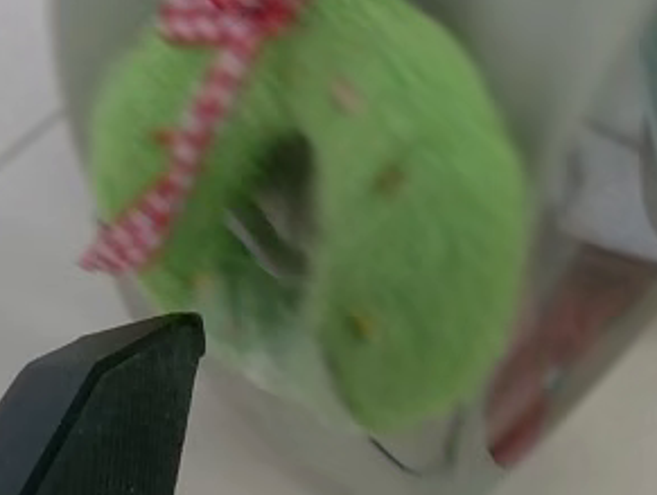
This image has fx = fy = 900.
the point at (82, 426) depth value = 7.4 cm
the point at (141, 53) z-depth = 12.2 cm
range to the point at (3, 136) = 29.8 cm
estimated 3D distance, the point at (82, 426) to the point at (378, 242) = 4.6 cm
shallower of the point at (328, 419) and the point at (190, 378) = the point at (190, 378)
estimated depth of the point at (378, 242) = 10.9 cm
